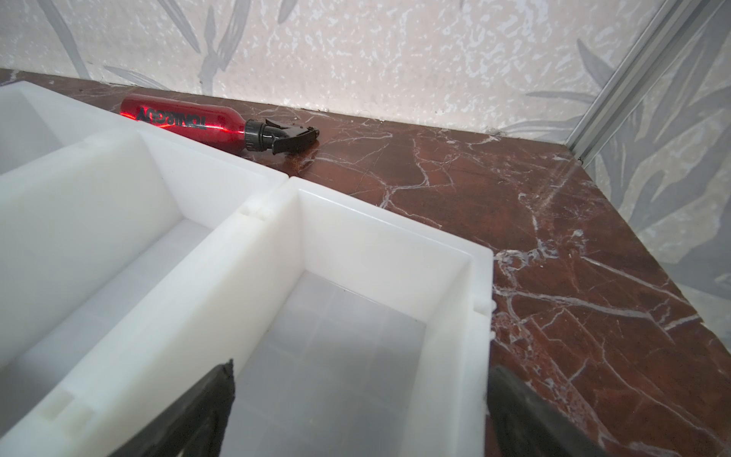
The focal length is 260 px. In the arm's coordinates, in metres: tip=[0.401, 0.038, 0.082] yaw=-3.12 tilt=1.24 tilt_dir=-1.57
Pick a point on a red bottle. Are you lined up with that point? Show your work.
Red bottle: at (211, 124)
Where the gripper would land, going straight down: (343, 418)
Error right in the picture: about -0.142 m
Error up in the picture: about 0.225 m
Picture right, in the arm's axes = (cos(yaw), sin(yaw)) = (cos(-3.12), sin(-3.12)) = (-1.000, -0.022)
Picture up, in the arm's axes = (-sin(yaw), cos(yaw)) = (0.022, -1.000)
Move = error right * picture right + error up * picture up = -0.142 * (-1.000, -0.022) + 0.225 * (0.022, -1.000) = (0.147, -0.222) m
New position = tip + move = (0.401, 0.038) + (0.147, -0.222) = (0.548, -0.184) m
Length of the move = sqrt(0.147^2 + (-0.222)^2) = 0.266 m
Lined up (within 0.02 m)? 0.266 >= 0.02, so no
